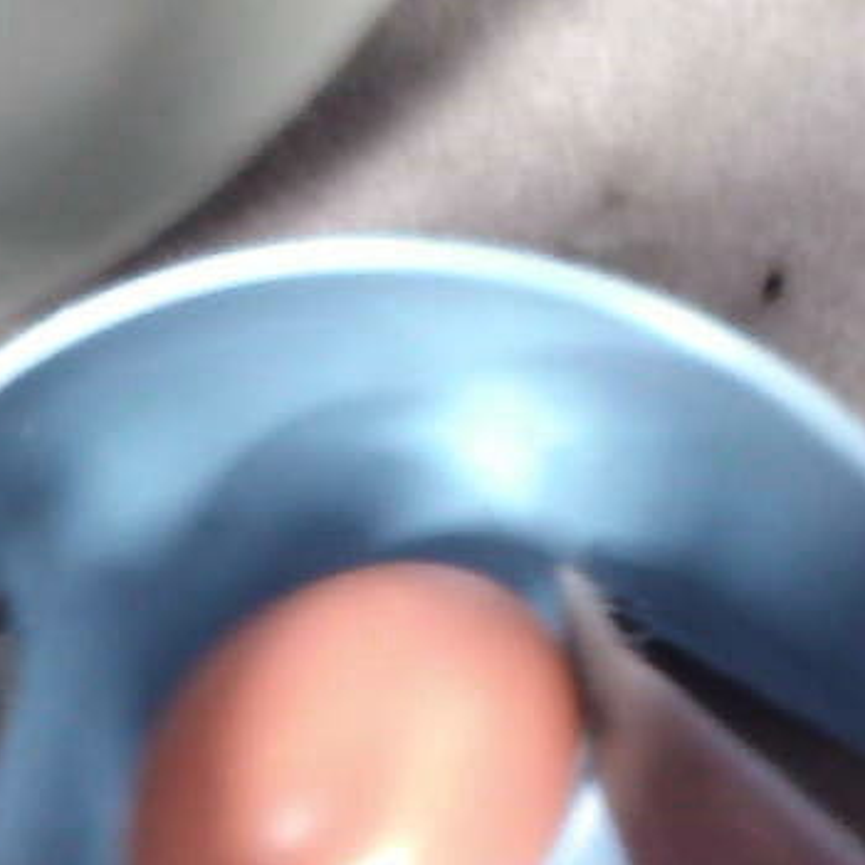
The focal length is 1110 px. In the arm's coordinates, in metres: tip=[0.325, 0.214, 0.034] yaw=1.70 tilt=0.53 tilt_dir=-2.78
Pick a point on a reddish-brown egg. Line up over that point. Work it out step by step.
Reddish-brown egg: pixel (352, 772)
Spot straight below the gripper: (295, 624)
Gap right in the picture ~ 0.008 m
Gap up in the picture ~ -0.013 m
Picture right, in the arm's axes = (cos(yaw), sin(yaw)) = (cos(1.70), sin(1.70)) = (-0.129, 0.992)
Picture up, in the arm's axes = (-sin(yaw), cos(yaw)) = (-0.992, -0.129)
Move = gap right * picture right + gap up * picture up = 0.008 * (-0.129, 0.992) + (-0.013) * (-0.992, -0.129) = (0.012, 0.010) m
Target = tip + move = (0.325, 0.214) + (0.012, 0.010) = (0.337, 0.224) m
Length of the move = sqrt(0.012**2 + 0.010**2) = 0.016 m
Lined up before the move (within 0.02 m)? 0.016 < 0.02, so yes
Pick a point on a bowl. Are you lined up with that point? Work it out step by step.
Bowl: pixel (305, 312)
Spot straight below the gripper: (295, 624)
Gap right in the picture ~ 0.005 m
Gap up in the picture ~ 0.031 m
Picture right, in the arm's axes = (cos(yaw), sin(yaw)) = (cos(1.70), sin(1.70)) = (-0.129, 0.992)
Picture up, in the arm's axes = (-sin(yaw), cos(yaw)) = (-0.992, -0.129)
Move = gap right * picture right + gap up * picture up = 0.005 * (-0.129, 0.992) + 0.031 * (-0.992, -0.129) = (-0.031, 0.001) m
Target = tip + move = (0.325, 0.214) + (-0.031, 0.001) = (0.294, 0.215) m
Length of the move = sqrt((-0.031)**2 + 0.001**2) = 0.031 m
Lined up (within 0.02 m)? 0.031 >= 0.02, so no
